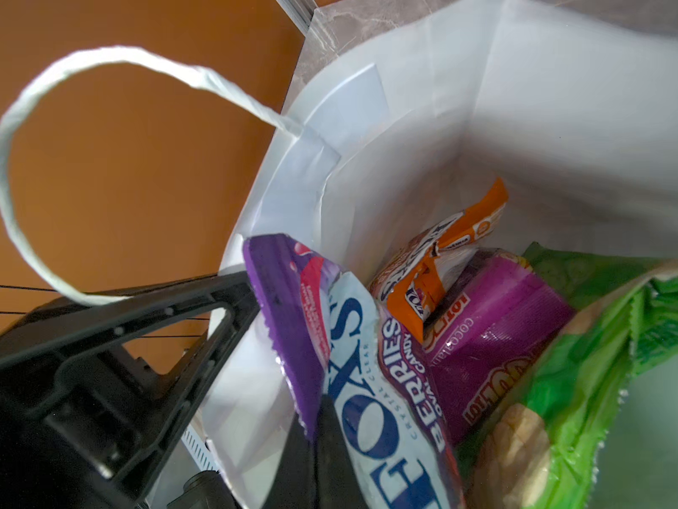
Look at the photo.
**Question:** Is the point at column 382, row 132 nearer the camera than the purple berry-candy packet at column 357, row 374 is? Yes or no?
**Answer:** No

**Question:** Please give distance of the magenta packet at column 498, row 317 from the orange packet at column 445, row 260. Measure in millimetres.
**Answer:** About 47 mm

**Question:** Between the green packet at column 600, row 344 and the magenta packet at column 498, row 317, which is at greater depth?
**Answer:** The magenta packet

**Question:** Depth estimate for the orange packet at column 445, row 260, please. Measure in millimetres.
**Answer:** About 213 mm

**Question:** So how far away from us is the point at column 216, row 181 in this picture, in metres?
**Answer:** About 0.541 m

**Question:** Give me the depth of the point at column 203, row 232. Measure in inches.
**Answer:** About 21.5 in

